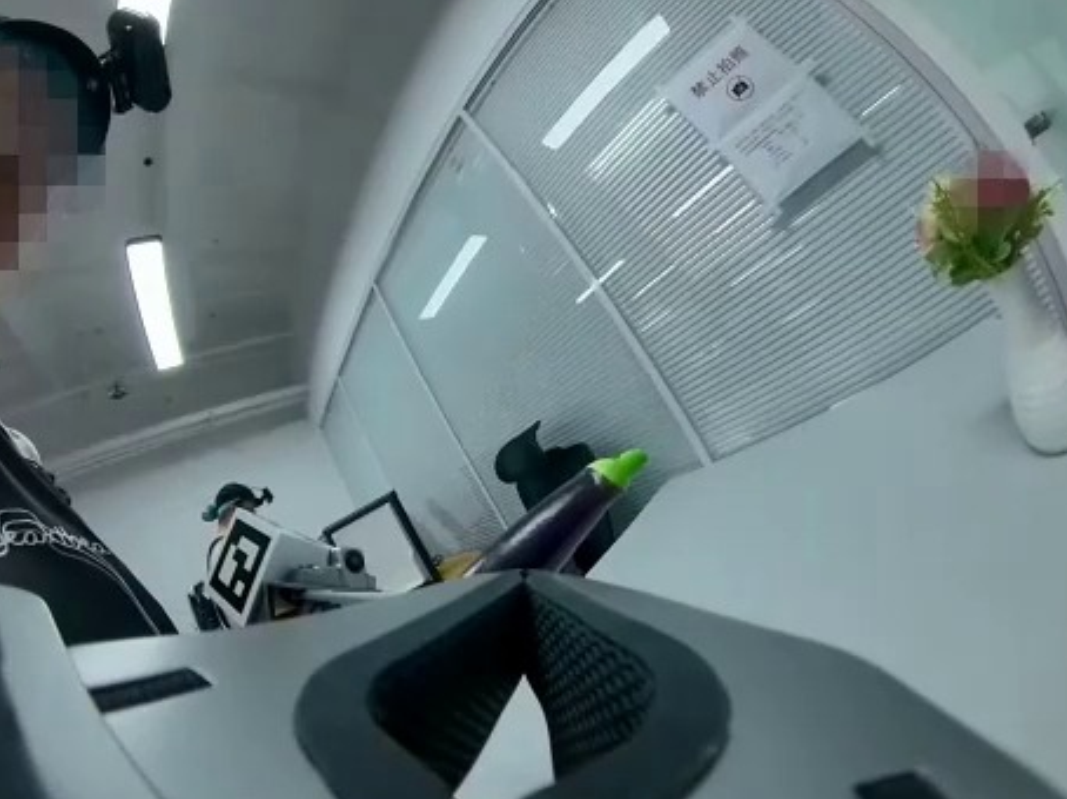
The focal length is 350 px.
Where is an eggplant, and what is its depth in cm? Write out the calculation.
Position in the image: (553, 520)
Edges: (543, 499), (584, 541)
Size in pixels = √((584 − 543)² + (541 − 499)²) = 59 px
True size ≈ 3.2 cm
Distance = focal length × true size / size in pixels = 350 × 3.2 / 59 = 19.0 cm
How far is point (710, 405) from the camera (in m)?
1.03
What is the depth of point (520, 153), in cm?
119.3
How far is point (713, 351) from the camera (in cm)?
97.9
